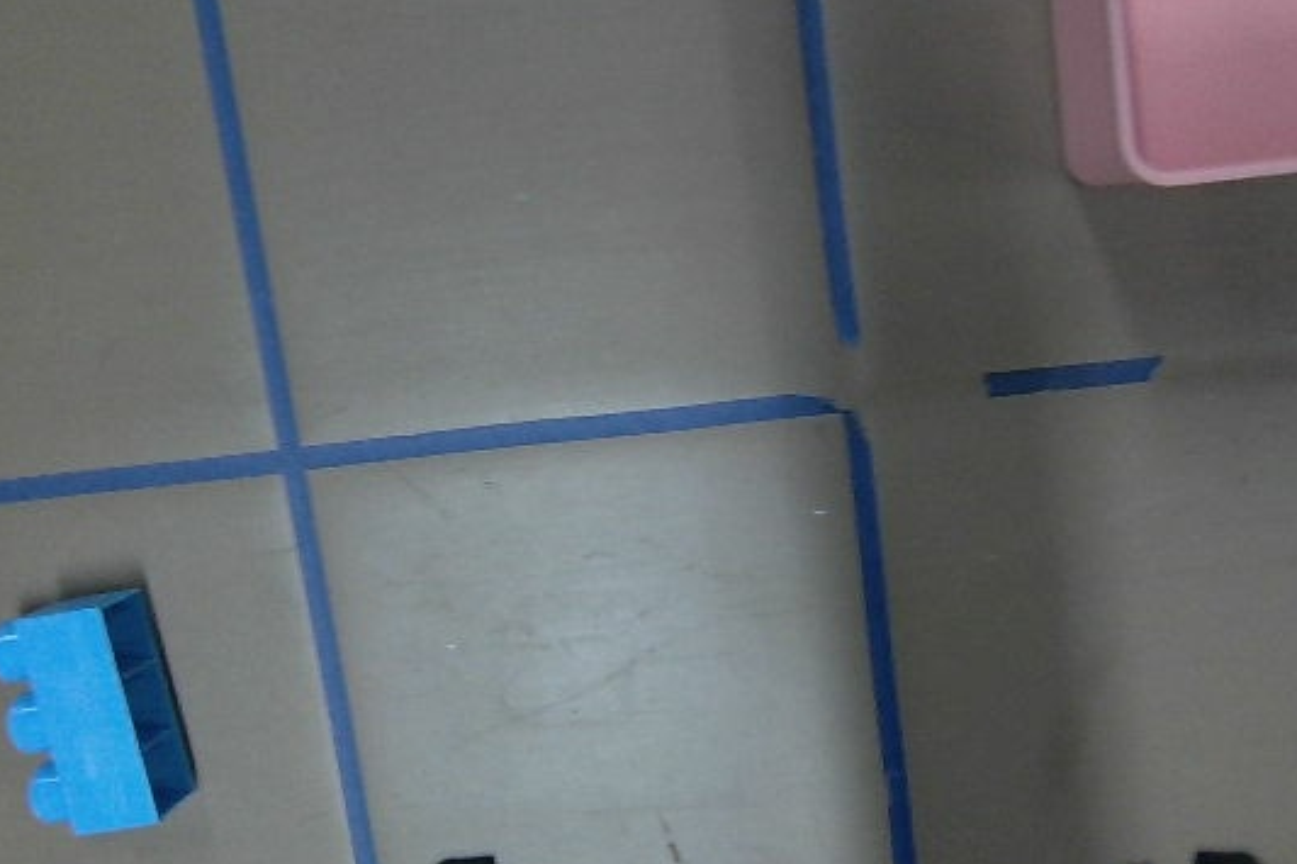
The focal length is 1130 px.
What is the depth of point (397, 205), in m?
0.462
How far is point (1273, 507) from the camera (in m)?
0.485
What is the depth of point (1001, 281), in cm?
46.9
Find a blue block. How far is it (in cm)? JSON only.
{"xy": [91, 714], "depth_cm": 46.4}
